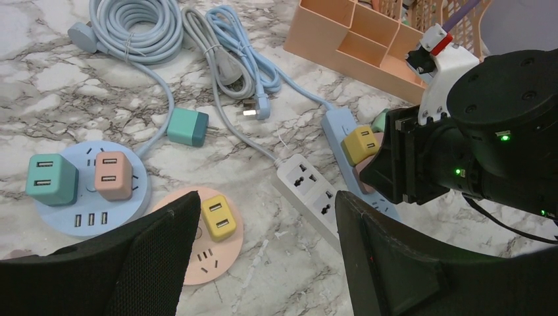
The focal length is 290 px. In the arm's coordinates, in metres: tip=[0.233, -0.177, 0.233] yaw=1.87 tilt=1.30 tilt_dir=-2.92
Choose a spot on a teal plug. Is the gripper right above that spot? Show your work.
Teal plug: pixel (51, 187)
Where the gripper would land: (229, 245)
Offset right in the image ≈ -0.167 m
Offset up in the image ≈ 0.039 m
Image right, in the arm's axes = (cos(yaw), sin(yaw)) = (cos(1.87), sin(1.87)) = (-0.295, 0.956)
Image up, in the arm's axes = (-sin(yaw), cos(yaw)) = (-0.956, -0.295)
Move = offset right × image right + offset up × image up = -0.167 × (-0.295, 0.956) + 0.039 × (-0.956, -0.295) = (0.012, -0.171) m
New position = tip + move = (0.233, -0.177) + (0.012, -0.171) = (0.245, -0.348) m
Length of the move = √(0.012² + (-0.171)²) = 0.171 m
Lined up (within 0.02 m)? 0.171 ≥ 0.02, so no
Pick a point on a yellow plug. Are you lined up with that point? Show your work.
Yellow plug: pixel (220, 222)
Where the gripper would land: (229, 245)
Offset right in the image ≈ -0.014 m
Offset up in the image ≈ 0.016 m
Image right, in the arm's axes = (cos(yaw), sin(yaw)) = (cos(1.87), sin(1.87)) = (-0.295, 0.956)
Image up, in the arm's axes = (-sin(yaw), cos(yaw)) = (-0.956, -0.295)
Move = offset right × image right + offset up × image up = -0.014 × (-0.295, 0.956) + 0.016 × (-0.956, -0.295) = (-0.011, -0.018) m
New position = tip + move = (0.233, -0.177) + (-0.011, -0.018) = (0.222, -0.195) m
Length of the move = √((-0.011)² + (-0.018)²) = 0.021 m
Lined up (within 0.02 m)? 0.021 ≥ 0.02, so no
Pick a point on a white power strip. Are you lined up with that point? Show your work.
White power strip: pixel (301, 184)
Where the gripper would land: (229, 245)
Offset right in the image ≈ 0.087 m
Offset up in the image ≈ 0.079 m
Image right, in the arm's axes = (cos(yaw), sin(yaw)) = (cos(1.87), sin(1.87)) = (-0.295, 0.956)
Image up, in the arm's axes = (-sin(yaw), cos(yaw)) = (-0.956, -0.295)
Move = offset right × image right + offset up × image up = 0.087 × (-0.295, 0.956) + 0.079 × (-0.956, -0.295) = (-0.101, 0.060) m
New position = tip + move = (0.233, -0.177) + (-0.101, 0.060) = (0.132, -0.117) m
Length of the move = √((-0.101)² + 0.060²) = 0.117 m
Lined up (within 0.02 m)? 0.117 ≥ 0.02, so no
